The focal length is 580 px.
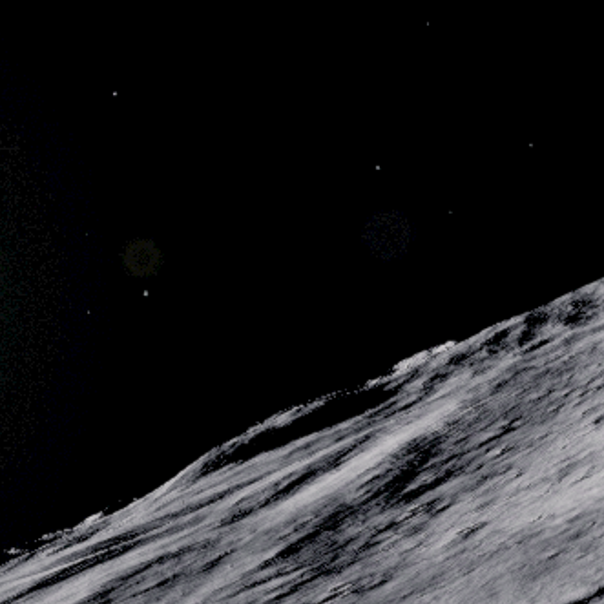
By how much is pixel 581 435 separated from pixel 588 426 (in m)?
1.27

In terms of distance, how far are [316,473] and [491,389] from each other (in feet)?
53.5

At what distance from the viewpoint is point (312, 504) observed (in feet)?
116

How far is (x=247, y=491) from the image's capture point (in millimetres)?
60484

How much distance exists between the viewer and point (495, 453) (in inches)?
1161

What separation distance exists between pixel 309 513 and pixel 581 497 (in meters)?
17.7

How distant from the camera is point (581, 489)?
19308mm

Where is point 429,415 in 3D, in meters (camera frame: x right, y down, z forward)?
(10.70, 9.67, 53.21)

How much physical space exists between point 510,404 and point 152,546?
30477mm

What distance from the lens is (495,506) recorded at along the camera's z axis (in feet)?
70.7

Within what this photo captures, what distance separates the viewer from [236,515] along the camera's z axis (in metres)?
50.4

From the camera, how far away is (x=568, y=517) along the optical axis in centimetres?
1711

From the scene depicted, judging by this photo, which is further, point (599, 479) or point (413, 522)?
point (413, 522)

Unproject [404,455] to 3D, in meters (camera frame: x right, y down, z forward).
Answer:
(6.05, 9.39, 38.06)

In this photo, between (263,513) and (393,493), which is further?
(263,513)

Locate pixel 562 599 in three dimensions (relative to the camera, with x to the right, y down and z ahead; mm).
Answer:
(4844, 5590, 12204)

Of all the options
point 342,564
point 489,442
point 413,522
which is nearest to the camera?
point 342,564

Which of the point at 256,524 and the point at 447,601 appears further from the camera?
the point at 256,524

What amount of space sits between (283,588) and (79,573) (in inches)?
1430

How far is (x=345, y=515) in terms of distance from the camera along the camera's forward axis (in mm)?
29770

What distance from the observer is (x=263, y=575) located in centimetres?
2454

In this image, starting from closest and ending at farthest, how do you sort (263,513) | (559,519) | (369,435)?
(559,519) → (263,513) → (369,435)

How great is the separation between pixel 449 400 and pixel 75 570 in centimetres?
3725
